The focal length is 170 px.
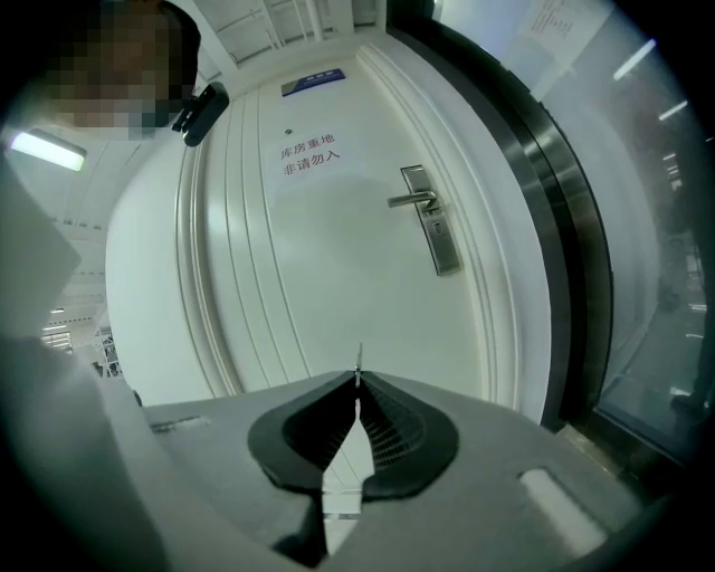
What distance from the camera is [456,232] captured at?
0.414 m

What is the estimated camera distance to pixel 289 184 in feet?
1.478

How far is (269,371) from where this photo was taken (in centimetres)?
45.8

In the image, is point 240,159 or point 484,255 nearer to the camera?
point 484,255

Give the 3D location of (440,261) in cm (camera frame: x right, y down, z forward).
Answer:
(22.0, -6.5, 42.2)

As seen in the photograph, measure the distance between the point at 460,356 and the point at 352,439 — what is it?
17.19 inches

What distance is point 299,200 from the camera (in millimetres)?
449

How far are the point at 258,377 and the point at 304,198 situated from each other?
576 millimetres

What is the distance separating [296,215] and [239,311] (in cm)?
34.3

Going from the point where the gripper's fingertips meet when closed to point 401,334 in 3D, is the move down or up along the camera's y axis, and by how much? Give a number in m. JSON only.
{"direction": "down", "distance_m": 0.077}

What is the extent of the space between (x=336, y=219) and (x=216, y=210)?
457 millimetres

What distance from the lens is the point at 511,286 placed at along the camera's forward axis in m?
0.365

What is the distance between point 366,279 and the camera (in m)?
0.439

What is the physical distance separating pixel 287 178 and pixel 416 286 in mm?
504

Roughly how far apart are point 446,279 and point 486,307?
138 millimetres

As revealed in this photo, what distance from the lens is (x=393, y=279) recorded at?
435 mm

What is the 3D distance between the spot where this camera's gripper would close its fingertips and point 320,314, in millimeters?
354

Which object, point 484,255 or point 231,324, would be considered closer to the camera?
point 484,255

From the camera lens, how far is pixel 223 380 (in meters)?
0.435

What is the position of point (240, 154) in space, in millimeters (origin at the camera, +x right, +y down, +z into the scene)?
(-443, -496, 462)

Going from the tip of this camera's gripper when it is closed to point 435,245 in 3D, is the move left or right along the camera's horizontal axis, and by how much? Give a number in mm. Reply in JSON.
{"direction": "right", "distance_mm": 213}

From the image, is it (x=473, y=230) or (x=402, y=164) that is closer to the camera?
(x=473, y=230)

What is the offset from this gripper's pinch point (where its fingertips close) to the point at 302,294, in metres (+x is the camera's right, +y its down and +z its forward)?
(-0.147, -0.030, 0.343)

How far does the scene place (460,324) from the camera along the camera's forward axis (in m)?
0.424

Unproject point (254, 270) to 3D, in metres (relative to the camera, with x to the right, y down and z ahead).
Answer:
(-0.312, -0.046, 0.458)
